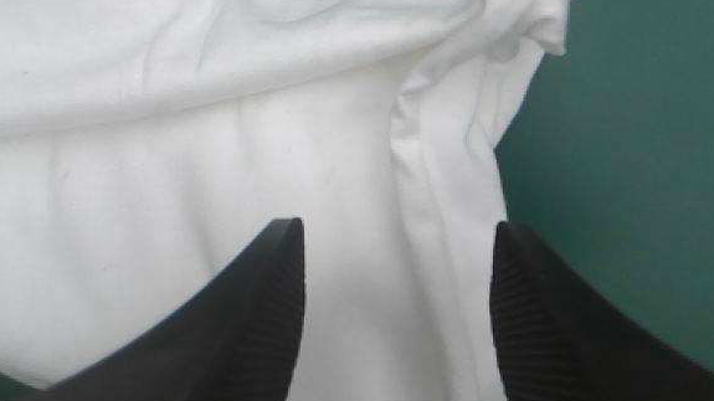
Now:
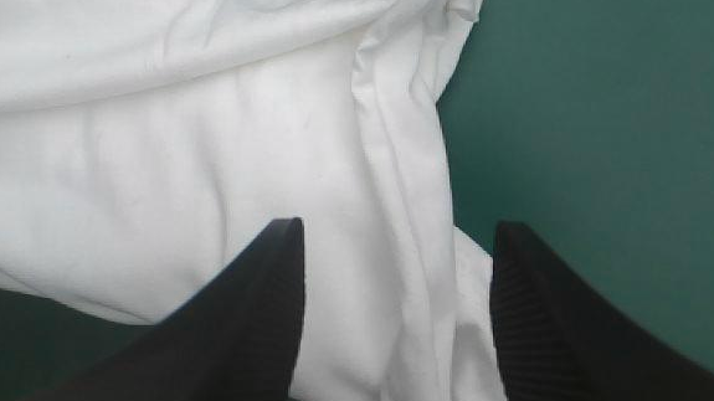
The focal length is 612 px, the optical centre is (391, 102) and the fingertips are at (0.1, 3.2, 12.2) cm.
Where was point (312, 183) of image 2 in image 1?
[331, 253]
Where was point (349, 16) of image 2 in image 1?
[390, 42]
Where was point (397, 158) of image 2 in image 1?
[446, 234]
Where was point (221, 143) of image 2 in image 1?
[216, 196]
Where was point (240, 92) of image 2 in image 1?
[242, 130]
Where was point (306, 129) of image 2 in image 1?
[327, 185]
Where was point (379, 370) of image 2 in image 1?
out of view
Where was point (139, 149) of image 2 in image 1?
[112, 198]
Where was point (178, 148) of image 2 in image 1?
[160, 200]
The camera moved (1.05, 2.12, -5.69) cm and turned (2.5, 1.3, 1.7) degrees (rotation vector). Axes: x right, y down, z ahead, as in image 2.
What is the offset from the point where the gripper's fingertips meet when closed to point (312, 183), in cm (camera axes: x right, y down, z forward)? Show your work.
Same point in image 1: (331, 253)
Lens distortion: small
Corrected for the turn = (331, 253) rotated by (-2.5, -1.3, -1.7) degrees = (321, 284)
Disparity in y = 284 - 183 = 101 px
Pixels from centre = 284 - 102 = 182 px
Depth = (focal length * move down - pixels from centre * move ahead) / disparity = (612 * 2.12 - 182 * (-5.69)) / 101 = (1297.44 - (-1035.58)) / 101 = 2333.02 / 101 = 23.1 cm
Right of the camera = (x - centre x) * depth / focal length = (312 - 391) * 23.1 / 612 = -3.0 cm
Down from the camera = (y - centre y) * depth / focal length = (183 - 102) * 23.1 / 612 = 3.1 cm
Offset = (right, down, depth) - fingertips = (-3.0, 3.1, 23.1) - (0.1, 3.2, 12.2) = (-3.1, -0.1, 10.9) cm
Would closing now pinch that exact spot? no
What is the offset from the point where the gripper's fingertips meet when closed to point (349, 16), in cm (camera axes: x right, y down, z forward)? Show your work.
Same point in image 1: (390, 42)
Lens distortion: small
Corrected for the turn = (390, 42) rotated by (-2.5, -1.3, -1.7) degrees = (375, 69)
Disparity in y = 69 - 16 = 53 px
Pixels from centre = 69 - 102 = -33 px
Depth = (focal length * move down - pixels from centre * move ahead) / disparity = (612 * 2.12 - (-33) * (-5.69)) / 53 = (1297.44 - 187.77) / 53 = 1109.67 / 53 = 20.9 cm
Right of the camera = (x - centre x) * depth / focal length = (349 - 391) * 20.9 / 612 = -1.4 cm
Down from the camera = (y - centre y) * depth / focal length = (16 - 102) * 20.9 / 612 = -2.9 cm
Offset = (right, down, depth) - fingertips = (-1.4, -2.9, 20.9) - (0.1, 3.2, 12.2) = (-1.5, -6.1, 8.7) cm
Would closing now pinch that exact spot? no
